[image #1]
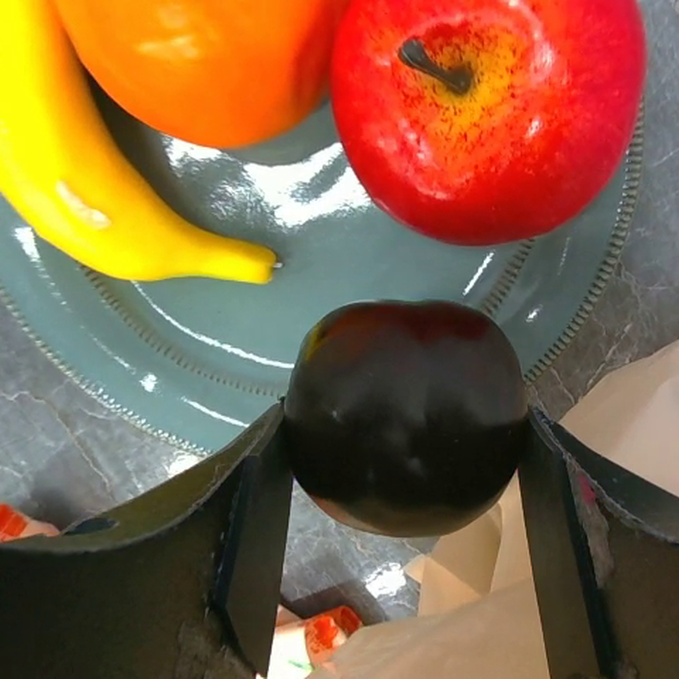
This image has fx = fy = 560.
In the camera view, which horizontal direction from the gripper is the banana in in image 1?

left

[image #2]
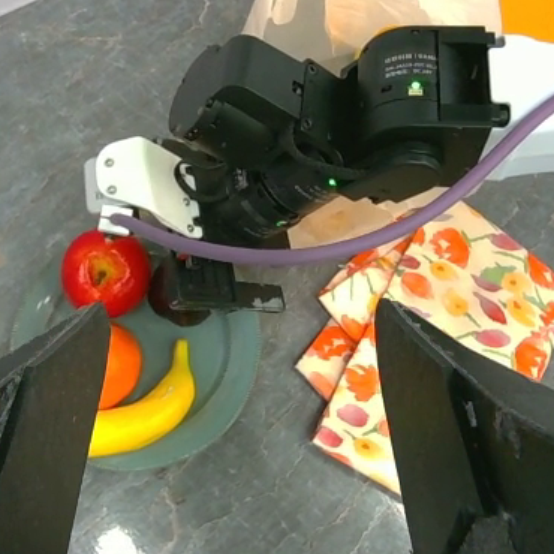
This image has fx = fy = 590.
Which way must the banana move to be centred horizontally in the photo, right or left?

right

